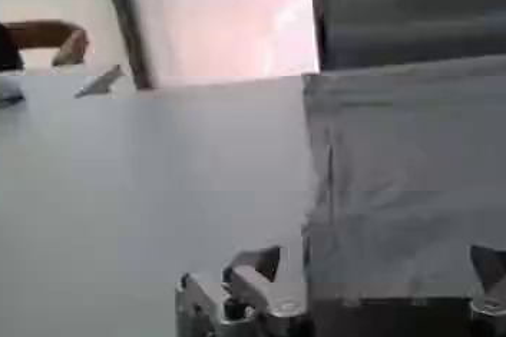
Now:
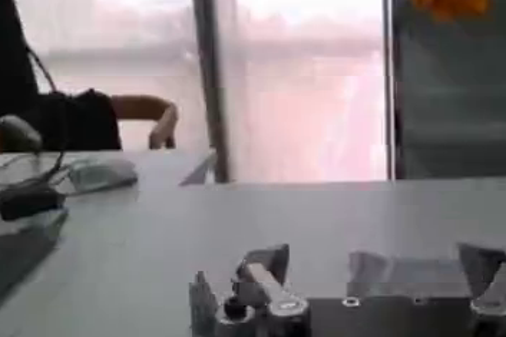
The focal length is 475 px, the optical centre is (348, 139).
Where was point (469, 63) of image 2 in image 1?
out of view
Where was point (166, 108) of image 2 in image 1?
[73, 32]
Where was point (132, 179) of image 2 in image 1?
[17, 97]
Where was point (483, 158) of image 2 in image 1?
[416, 61]
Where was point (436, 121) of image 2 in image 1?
[364, 22]
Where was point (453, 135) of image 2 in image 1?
[381, 35]
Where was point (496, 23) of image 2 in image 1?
out of view
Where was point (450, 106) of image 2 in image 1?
[379, 7]
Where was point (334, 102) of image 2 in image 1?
[259, 14]
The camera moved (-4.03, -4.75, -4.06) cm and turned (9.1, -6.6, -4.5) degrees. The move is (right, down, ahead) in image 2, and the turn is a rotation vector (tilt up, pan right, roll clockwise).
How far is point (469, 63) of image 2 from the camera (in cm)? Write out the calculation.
Same point in image 1: out of view, so can't triangulate
Depth by eye ≈ 155.6 cm
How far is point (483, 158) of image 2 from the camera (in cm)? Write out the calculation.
Same point in image 1: (416, 61)
Lens distortion: small
Corrected for the turn = (416, 61) rotated by (-9.1, 6.6, 4.5) degrees = (475, 144)
Disparity in y = 144 - 158 = -14 px
Pixels from centre = 144 - 139 = 5 px
Depth = (focal length × move down - pixels from centre × move ahead) / disparity = (475 × (-4.75) - 5 × (-4.06)) / (-14) = (-2256.25 - (-20.3)) / (-14) = -2235.95 / (-14) = 159.7 cm
